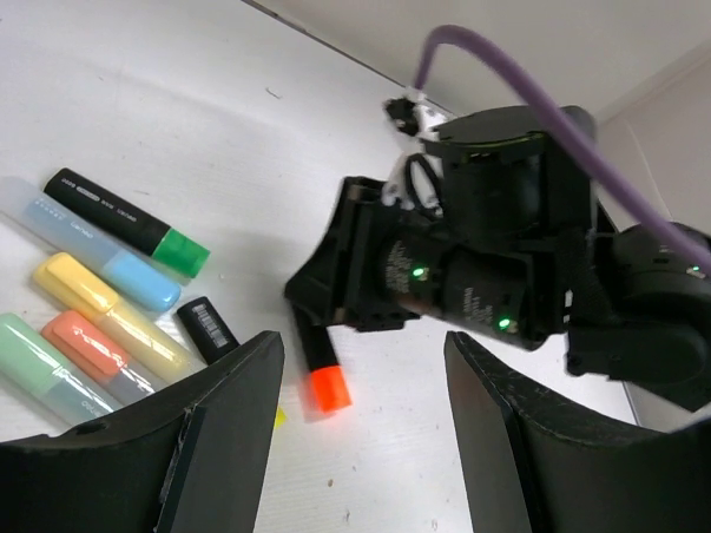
Q1. What's the forward offset of the pale green marker seen at <32, 364> from the fingertips along the tool axis?
A1. About 3.9 cm

Q2. Does the pale green marker seen at <32, 364> lie left or right of the jaws?
A2. Left

Q3. Before grasping the green cap seen at <179, 252>, does the gripper need to go left?
A3. Yep

Q4. Along the approach direction, how far must the gripper still advance to reach the yellow marker seen at <61, 276>?
A4. About 9.1 cm

Q5. Is the green cap seen at <179, 252> still farther away than 7 cm along the line the tool tip is pointing?
A5. Yep

